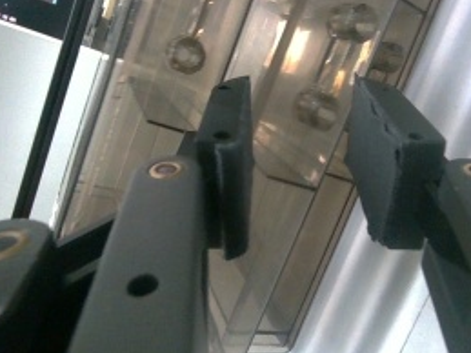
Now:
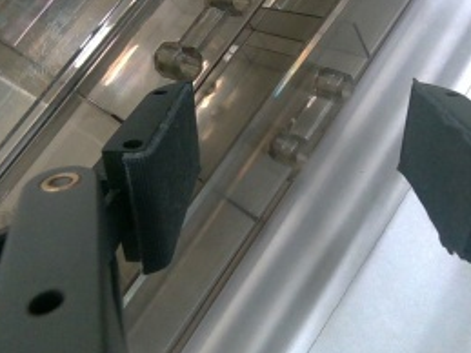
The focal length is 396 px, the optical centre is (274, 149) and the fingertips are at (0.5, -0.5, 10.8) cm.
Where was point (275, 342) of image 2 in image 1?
[379, 318]
